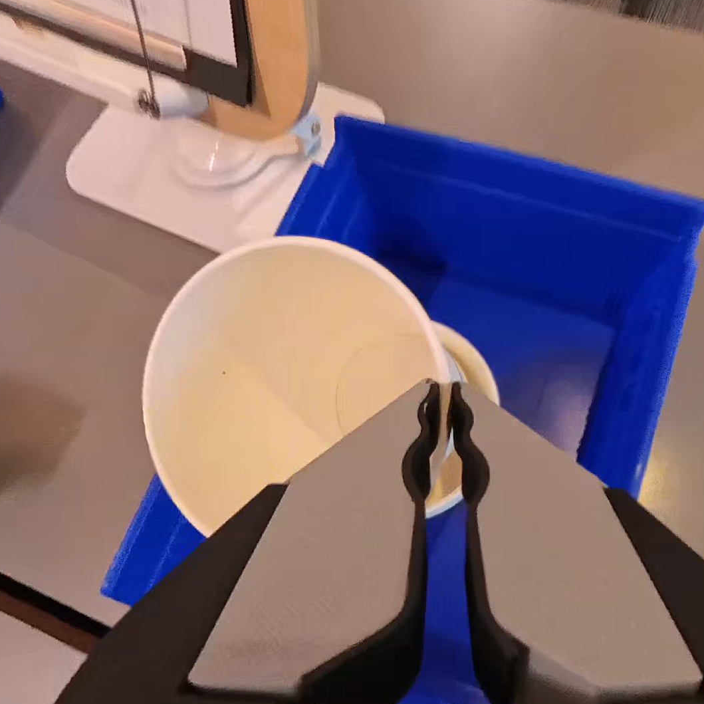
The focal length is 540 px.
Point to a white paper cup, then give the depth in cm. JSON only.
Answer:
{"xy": [279, 379], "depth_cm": 18.2}

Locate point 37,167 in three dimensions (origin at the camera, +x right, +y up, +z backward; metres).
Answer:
(-0.245, 0.140, -0.520)

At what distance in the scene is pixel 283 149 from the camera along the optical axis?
46.4cm

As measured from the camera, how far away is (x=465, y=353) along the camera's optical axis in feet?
0.690

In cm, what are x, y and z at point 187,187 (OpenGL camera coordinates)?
(-12.0, 12.0, -47.4)

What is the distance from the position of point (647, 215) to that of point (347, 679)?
296 millimetres

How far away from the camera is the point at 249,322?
0.566 ft

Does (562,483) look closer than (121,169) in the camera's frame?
Yes

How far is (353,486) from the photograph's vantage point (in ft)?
0.309

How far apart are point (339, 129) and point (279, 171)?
0.441 ft

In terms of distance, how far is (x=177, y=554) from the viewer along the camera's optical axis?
0.277m

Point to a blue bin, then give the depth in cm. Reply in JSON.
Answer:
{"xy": [624, 296], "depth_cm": 33.4}

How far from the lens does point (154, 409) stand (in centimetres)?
16.4

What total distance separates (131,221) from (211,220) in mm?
67

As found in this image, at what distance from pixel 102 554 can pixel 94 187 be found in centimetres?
28.9

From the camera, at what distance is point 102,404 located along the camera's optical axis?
0.414 meters

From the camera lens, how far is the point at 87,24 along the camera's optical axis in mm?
307
